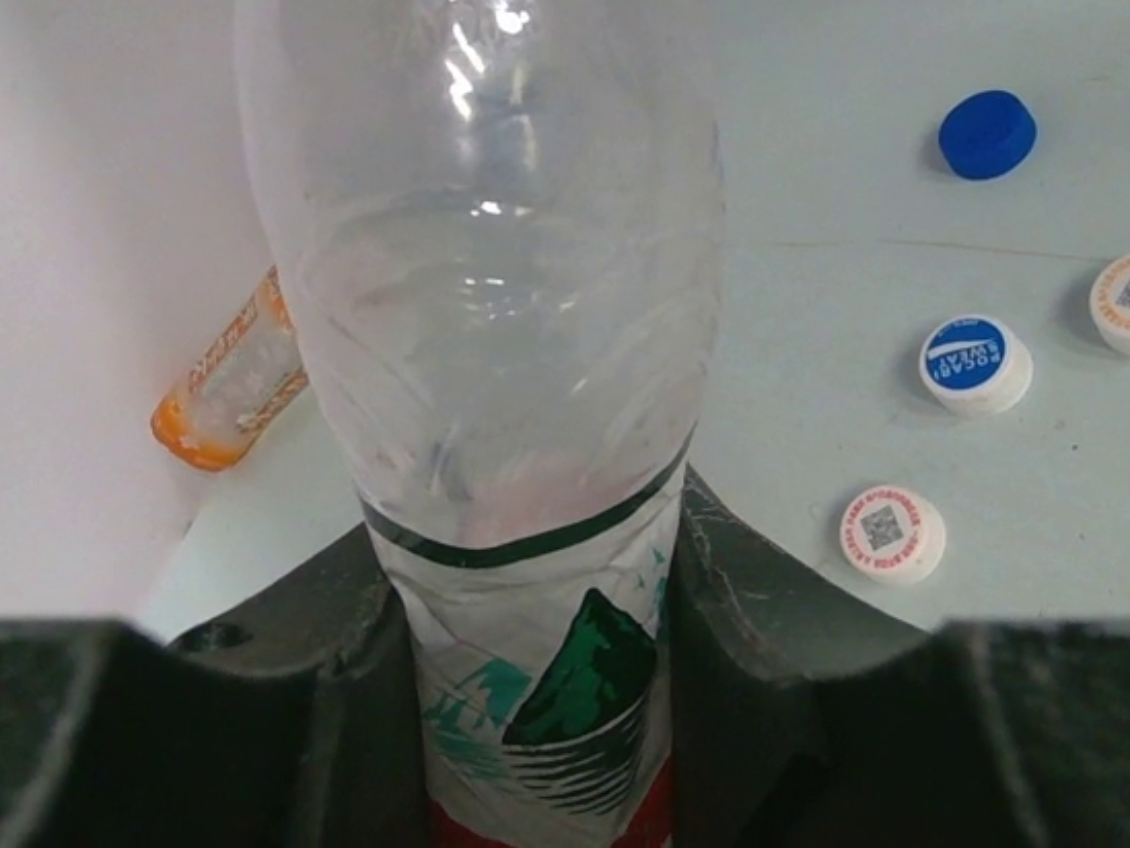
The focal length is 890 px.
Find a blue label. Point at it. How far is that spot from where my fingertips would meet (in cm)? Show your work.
Where the fingertips would meet: pixel (559, 461), depth ~ 14.9 cm
Blue label: pixel (964, 348), depth ~ 27.1 cm
Forward = object depth - fingertip depth = 27.1 - 14.9 = 12.2 cm
Right of the fingertips ~ 12.2 cm
Down from the fingertips ~ -2.0 cm
Straight-line distance = sqrt(forward**2 + right**2 + down**2) = sqrt(12.2**2 + 12.2**2 + (-2.0)**2) = 17.4 cm
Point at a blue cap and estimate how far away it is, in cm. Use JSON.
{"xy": [989, 126], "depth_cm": 30.6}
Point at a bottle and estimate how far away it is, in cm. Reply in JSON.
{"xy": [474, 71], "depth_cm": 7.8}
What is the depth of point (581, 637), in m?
0.09
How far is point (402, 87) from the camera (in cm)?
7.9
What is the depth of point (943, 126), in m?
0.32
